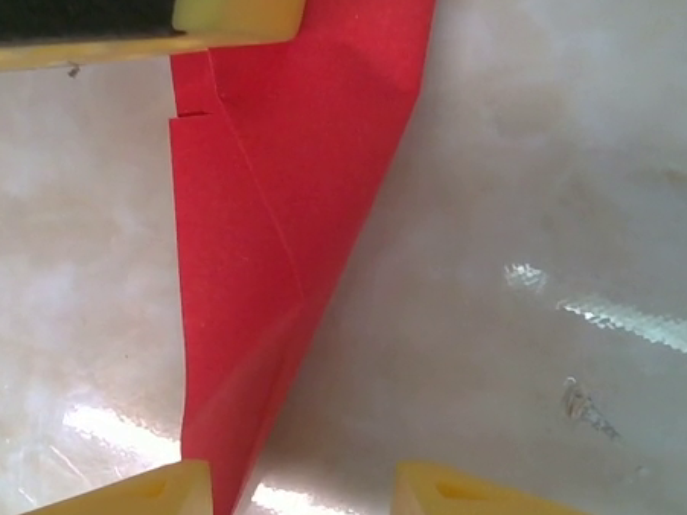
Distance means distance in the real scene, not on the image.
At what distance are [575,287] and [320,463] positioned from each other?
0.195 ft

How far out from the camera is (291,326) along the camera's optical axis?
0.12 m

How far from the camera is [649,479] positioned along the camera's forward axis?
0.370 feet

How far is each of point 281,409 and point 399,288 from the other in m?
0.03

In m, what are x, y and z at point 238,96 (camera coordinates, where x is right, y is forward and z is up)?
(-0.019, 0.108, 0.029)

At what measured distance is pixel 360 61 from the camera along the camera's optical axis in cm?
10.5

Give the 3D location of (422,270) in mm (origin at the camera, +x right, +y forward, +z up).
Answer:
(15, 115, -2)

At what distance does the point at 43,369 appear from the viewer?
12.6cm

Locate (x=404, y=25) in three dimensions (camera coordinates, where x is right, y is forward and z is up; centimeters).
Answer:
(1.0, 10.5, 4.0)

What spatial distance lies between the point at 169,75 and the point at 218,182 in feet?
0.08

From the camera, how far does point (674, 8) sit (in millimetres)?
108

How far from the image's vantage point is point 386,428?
118 mm

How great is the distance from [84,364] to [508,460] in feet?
0.29

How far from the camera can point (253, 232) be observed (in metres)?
0.11

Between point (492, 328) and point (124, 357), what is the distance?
0.07 meters

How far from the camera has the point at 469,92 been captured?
113 millimetres

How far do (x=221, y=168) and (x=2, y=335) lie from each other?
0.06 metres

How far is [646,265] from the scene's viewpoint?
0.11 meters
